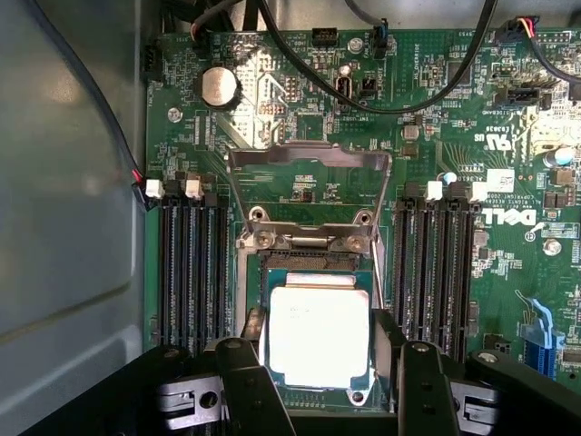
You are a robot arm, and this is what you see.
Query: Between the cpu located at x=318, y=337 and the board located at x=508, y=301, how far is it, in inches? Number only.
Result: 4.3
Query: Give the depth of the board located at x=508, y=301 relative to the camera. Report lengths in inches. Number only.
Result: 7.1
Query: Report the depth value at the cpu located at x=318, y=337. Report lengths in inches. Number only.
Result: 5.4
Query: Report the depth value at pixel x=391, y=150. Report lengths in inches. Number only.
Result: 7.2
